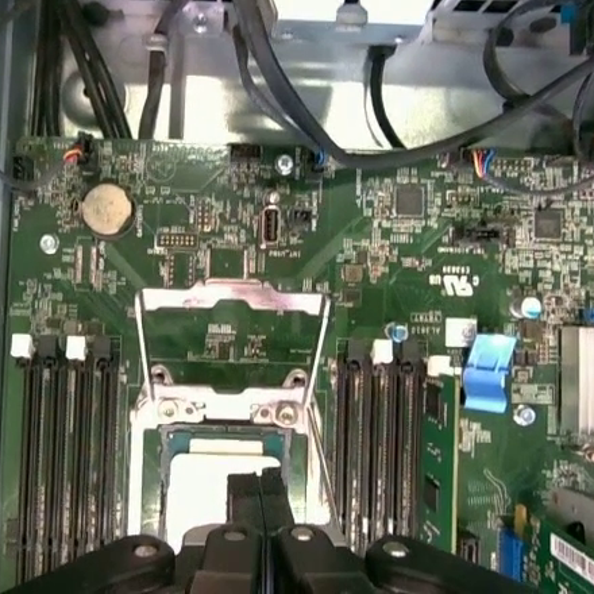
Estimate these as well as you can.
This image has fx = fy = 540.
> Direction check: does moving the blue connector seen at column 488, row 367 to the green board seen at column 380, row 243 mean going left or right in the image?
left
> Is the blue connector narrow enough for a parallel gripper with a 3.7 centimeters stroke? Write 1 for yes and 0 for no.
1
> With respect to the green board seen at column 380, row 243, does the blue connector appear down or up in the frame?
down
